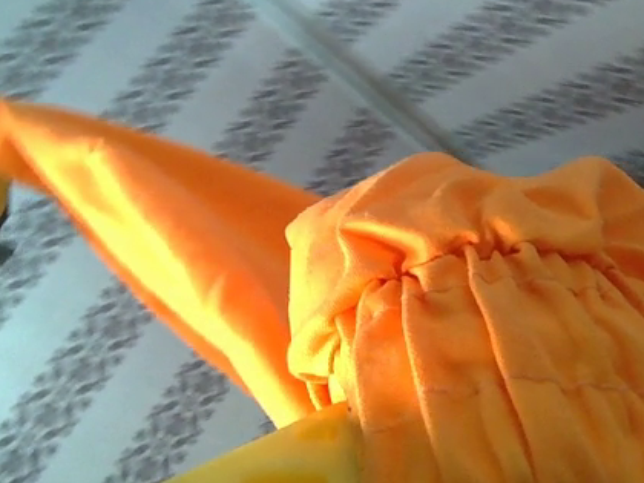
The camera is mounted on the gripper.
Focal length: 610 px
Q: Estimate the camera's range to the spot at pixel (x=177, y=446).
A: approximately 0.782 meters
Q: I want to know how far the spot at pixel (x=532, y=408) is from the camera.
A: approximately 0.062 meters
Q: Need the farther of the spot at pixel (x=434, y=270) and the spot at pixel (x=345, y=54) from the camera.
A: the spot at pixel (x=345, y=54)
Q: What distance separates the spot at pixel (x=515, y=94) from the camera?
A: approximately 0.756 meters
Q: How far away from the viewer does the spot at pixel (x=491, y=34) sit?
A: approximately 0.689 meters
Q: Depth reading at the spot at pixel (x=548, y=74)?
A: approximately 0.691 meters
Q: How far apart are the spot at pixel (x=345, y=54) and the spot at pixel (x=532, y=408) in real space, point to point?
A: approximately 0.871 meters
